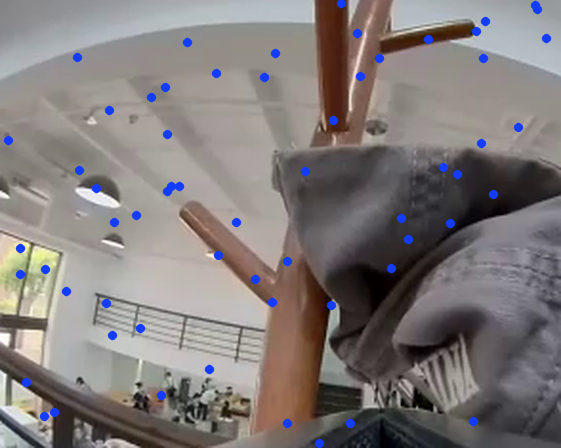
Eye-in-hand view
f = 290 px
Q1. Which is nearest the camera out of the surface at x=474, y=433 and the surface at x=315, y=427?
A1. The surface at x=474, y=433.

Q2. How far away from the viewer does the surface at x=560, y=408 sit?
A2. Approximately 0.048 metres.

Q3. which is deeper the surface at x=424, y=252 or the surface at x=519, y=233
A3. The surface at x=424, y=252.

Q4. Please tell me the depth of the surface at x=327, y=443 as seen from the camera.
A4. Approximately 0.069 metres.

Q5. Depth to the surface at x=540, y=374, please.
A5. Approximately 0.056 metres.

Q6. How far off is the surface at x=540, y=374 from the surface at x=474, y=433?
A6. Approximately 0.029 metres.

